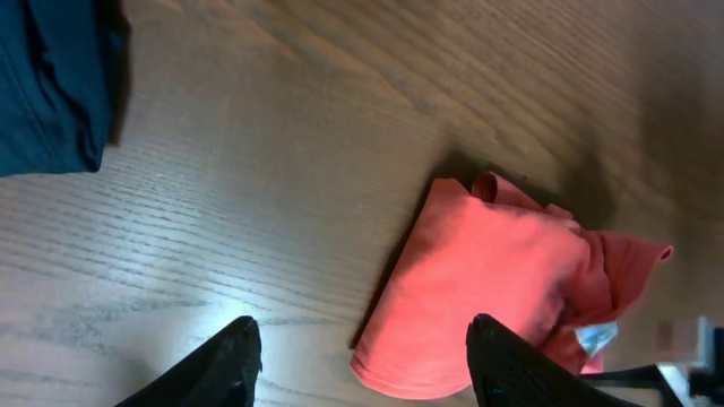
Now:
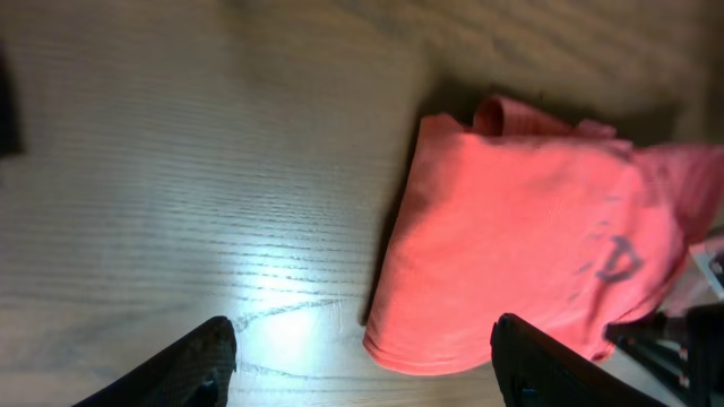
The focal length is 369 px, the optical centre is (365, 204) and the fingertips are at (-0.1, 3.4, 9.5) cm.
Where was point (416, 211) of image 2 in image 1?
[420, 252]
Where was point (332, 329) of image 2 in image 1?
[323, 347]
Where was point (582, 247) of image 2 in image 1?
[542, 302]
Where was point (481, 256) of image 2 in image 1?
[466, 296]
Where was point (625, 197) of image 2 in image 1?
[577, 266]
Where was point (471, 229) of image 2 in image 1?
[462, 272]
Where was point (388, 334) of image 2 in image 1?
[377, 355]
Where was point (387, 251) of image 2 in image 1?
[388, 282]
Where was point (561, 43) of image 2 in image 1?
[543, 142]
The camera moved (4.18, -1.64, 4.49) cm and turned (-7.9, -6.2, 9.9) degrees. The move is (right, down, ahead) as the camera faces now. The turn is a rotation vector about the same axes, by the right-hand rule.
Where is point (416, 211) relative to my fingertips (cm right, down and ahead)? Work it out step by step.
In image 1: (420, 252)
Lens distortion: small
With the camera's turn undone = (420, 252) rotated by (7.9, 6.2, -9.9) degrees = (464, 188)
Shift in x = 464 − 416 = 48 px
Pixels from centre = 464 − 365 = 99 px
Depth = (focal length × move right − pixels from centre × move ahead) / shift = (369 × 4.18 − 99 × 4.49) / 48 = (1542.42 − 444.51) / 48 = 1097.91 / 48 = 22.9 cm
Right of the camera = (x − centre x) × depth / focal length = (416 − 365) × 22.9 / 369 = 3.2 cm
Down from the camera = (y − centre y) × depth / focal length = (211 − 204) × 22.9 / 369 = 0.4 cm
Offset = (right, down, depth) − fingertips = (3.2, 0.4, 22.9) − (-0.1, 3.4, 9.5) = (3.3, -3.0, 13.4) cm
Between the fingers? no
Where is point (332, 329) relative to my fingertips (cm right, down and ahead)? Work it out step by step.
In image 1: (323, 347)
Lens distortion: small
With the camera's turn undone = (323, 347) rotated by (7.9, 6.2, -9.9) degrees = (384, 292)
Shift in x = 384 − 332 = 52 px
Pixels from centre = 384 − 365 = 19 px
Depth = (focal length × move right − pixels from centre × move ahead) / shift = (369 × 4.18 − 19 × 4.49) / 52 = (1542.42 − 85.31) / 52 = 1457.11 / 52 = 28.0 cm
Right of the camera = (x − centre x) × depth / focal length = (332 − 365) × 28.0 / 369 = -2.5 cm
Down from the camera = (y − centre y) × depth / focal length = (329 − 204) × 28.0 / 369 = 9.5 cm
Offset = (right, down, depth) − fingertips = (-2.5, 9.5, 28.0) − (-0.1, 3.4, 9.5) = (-2.4, 6.1, 18.5) cm
Between the fingers? no
